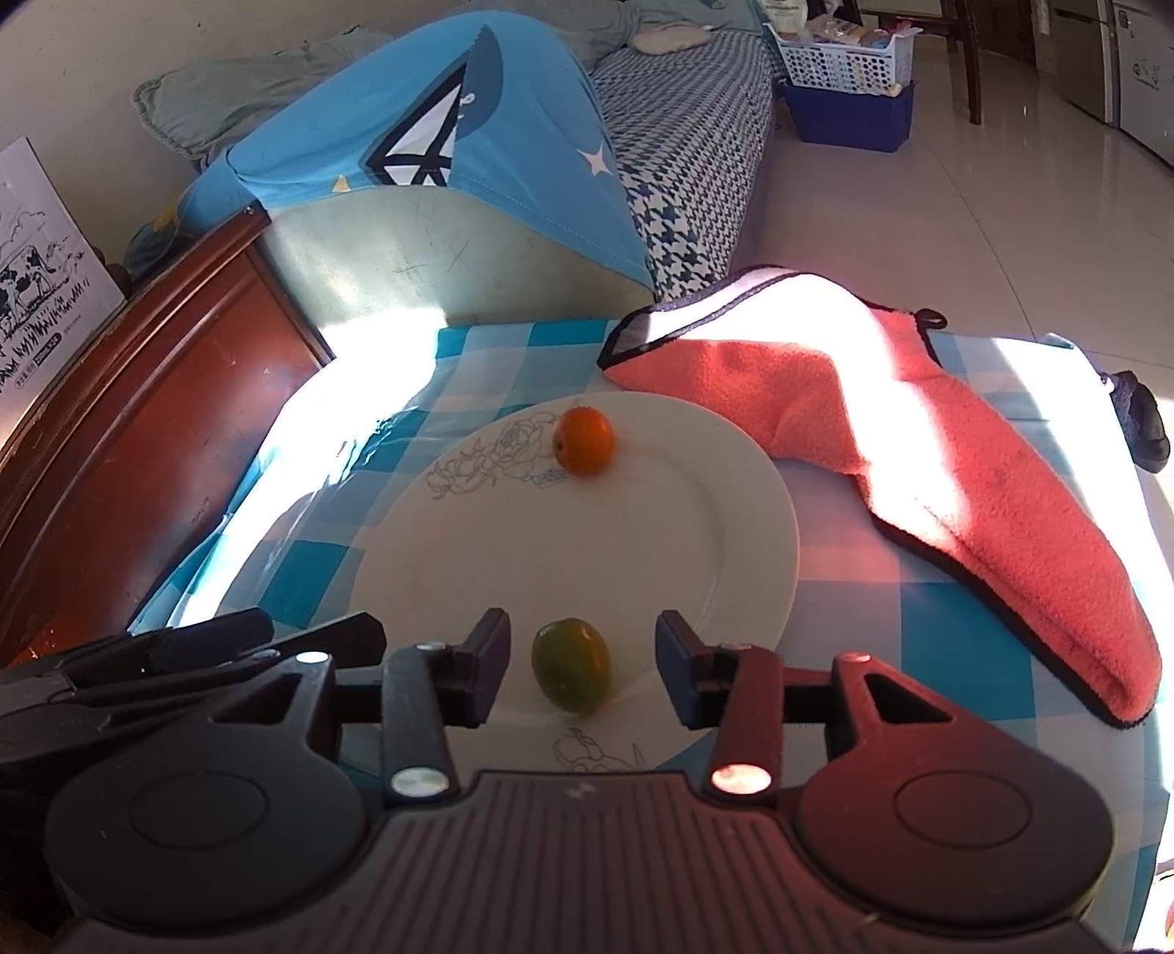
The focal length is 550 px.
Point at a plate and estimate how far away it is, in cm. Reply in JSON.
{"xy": [687, 525], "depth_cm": 22.8}
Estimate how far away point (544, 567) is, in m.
0.240
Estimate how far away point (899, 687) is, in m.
0.072
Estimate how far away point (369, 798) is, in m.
0.053
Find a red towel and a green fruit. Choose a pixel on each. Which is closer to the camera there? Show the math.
Red towel: at (833, 382), depth ≈ 22.2 cm
Green fruit: at (569, 657), depth ≈ 18.0 cm
Comparison: 18.0 < 22.2
Answer: green fruit
